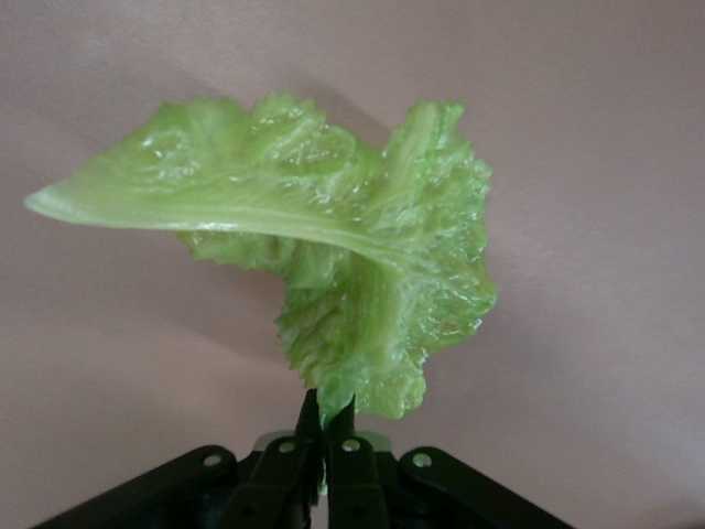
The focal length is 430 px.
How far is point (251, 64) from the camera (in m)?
0.179
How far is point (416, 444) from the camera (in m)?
0.236
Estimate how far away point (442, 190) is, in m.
0.142
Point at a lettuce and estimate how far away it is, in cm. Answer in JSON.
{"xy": [372, 236], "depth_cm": 13.2}
